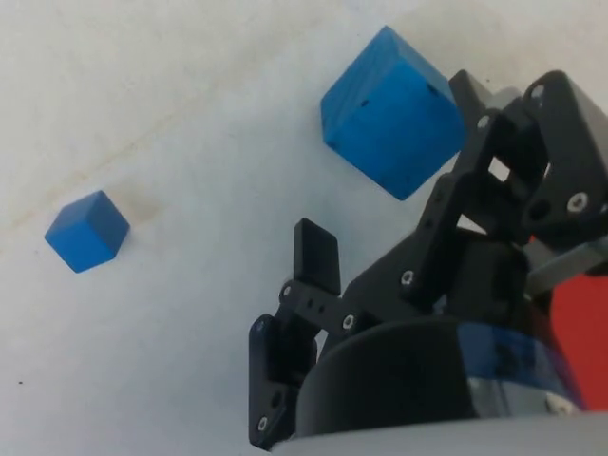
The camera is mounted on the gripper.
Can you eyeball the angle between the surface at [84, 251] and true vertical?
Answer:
89°
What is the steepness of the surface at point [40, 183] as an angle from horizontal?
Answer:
0°
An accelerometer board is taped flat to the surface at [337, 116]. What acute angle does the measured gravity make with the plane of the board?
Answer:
0°
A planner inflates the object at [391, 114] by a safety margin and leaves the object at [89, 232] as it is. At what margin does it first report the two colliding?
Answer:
0.132 m
